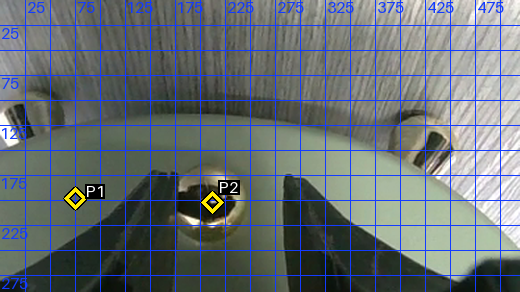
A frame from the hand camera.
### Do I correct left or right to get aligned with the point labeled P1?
left

